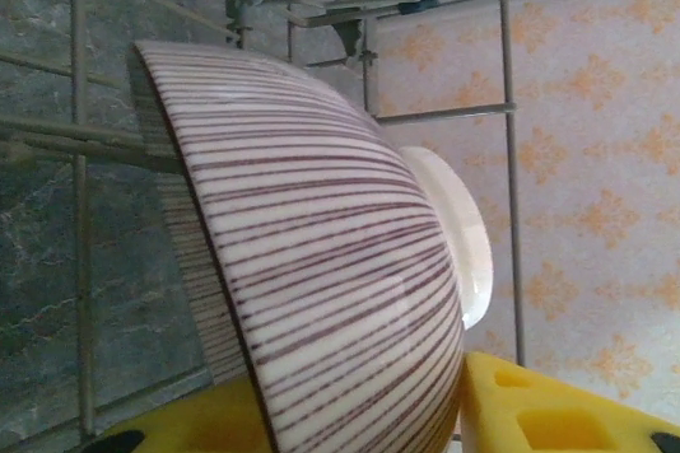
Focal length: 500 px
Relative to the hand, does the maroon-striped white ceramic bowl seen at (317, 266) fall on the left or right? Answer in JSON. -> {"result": "left"}
